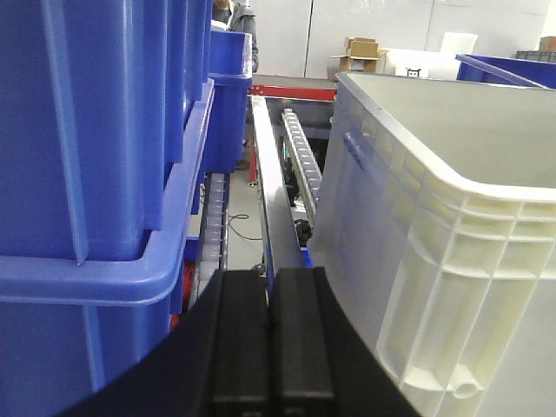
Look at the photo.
Quick one: depth of the surface at 56,155?

197 mm

What depth would a depth sensor at the camera report for the surface at 69,96?

188 mm

Compute the depth of the surface at 94,195 in camera coordinates.

212 mm

depth of the surface at 97,334

251 mm

How long would a straight line from the surface at 430,244 to the surface at 157,250 be?

152 mm

the depth at the surface at 430,244?

239 mm

What's the straight distance from the surface at 94,195 over to the surface at 97,334?

92 mm

What's the distance from my viewpoint to the surface at 157,250?

239 mm

